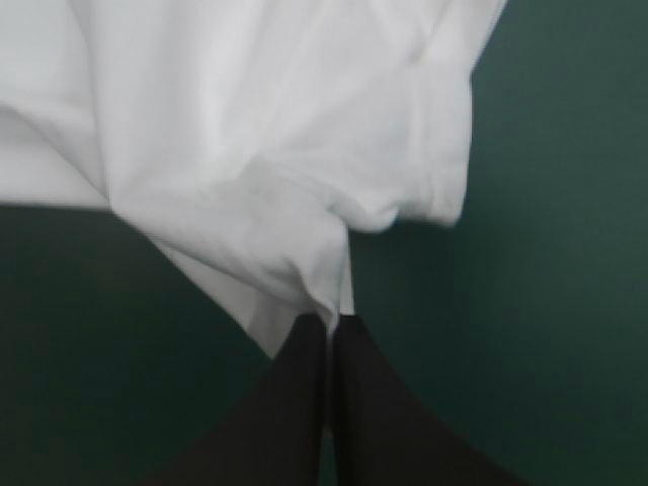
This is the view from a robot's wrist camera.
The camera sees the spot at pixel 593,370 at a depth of 19.8 centimeters.
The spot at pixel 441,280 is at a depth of 20.5 centimeters.
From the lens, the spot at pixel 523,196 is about 19.7 centimeters away.
